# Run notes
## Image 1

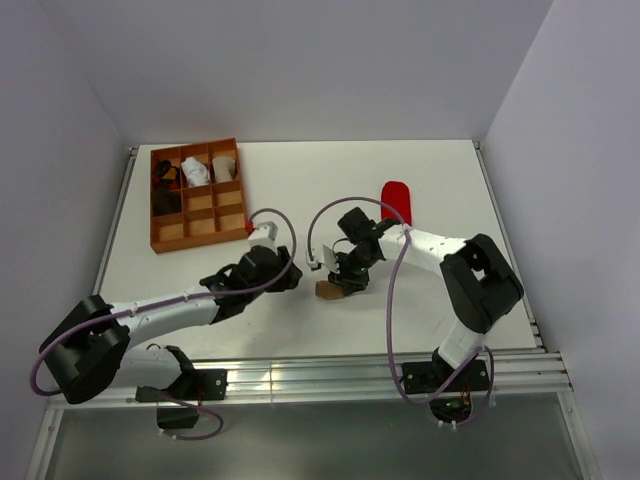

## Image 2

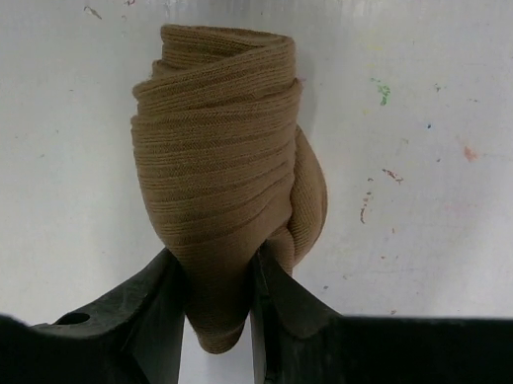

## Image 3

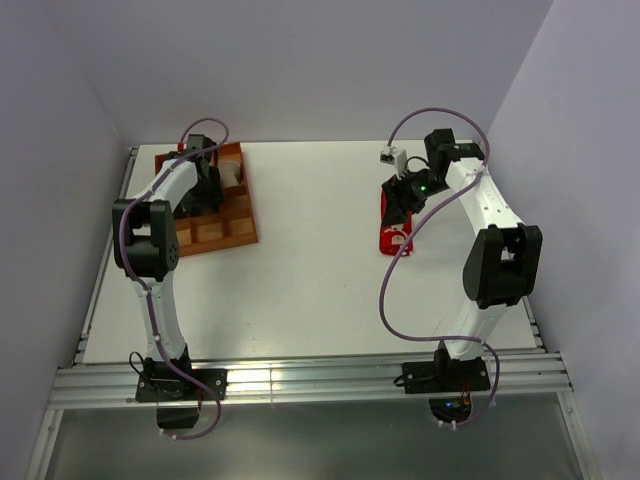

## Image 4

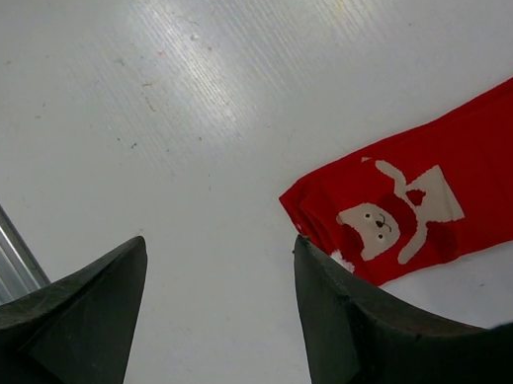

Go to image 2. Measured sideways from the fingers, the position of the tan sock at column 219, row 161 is 0.002m to the right.
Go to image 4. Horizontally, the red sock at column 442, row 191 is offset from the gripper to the right.
